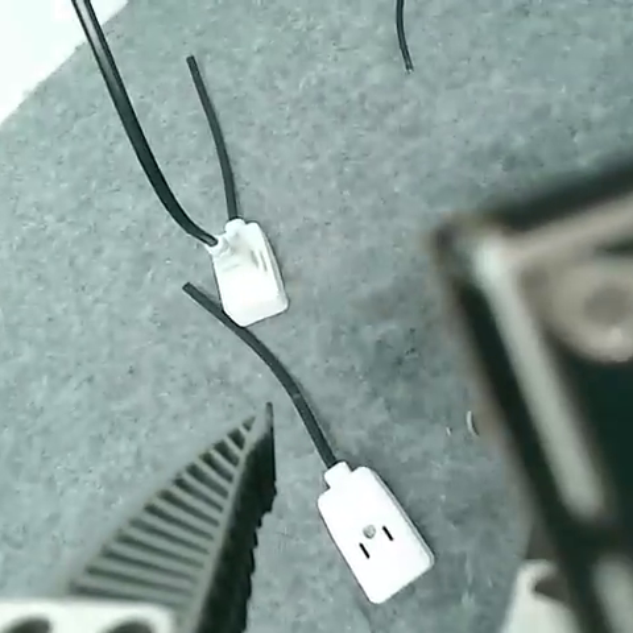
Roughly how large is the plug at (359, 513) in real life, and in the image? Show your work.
Physical size ≈ 5.5 cm
Edge pixels: (330, 468), (406, 585)
Size in the image = sqrt((406 - 330)^2 + (585 - 468)^2) = 140 px
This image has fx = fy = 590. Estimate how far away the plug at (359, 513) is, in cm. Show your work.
Depth = focal length * physical size / size in the image = 590 * 5.5 / 140 = 23.2 cm
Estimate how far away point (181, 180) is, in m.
0.350
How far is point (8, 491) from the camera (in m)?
0.314
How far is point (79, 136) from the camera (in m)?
0.384
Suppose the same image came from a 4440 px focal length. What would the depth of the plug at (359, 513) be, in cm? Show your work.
Depth = focal length * physical size / size in the image = 4440 * 5.5 / 140 = 174.4 cm
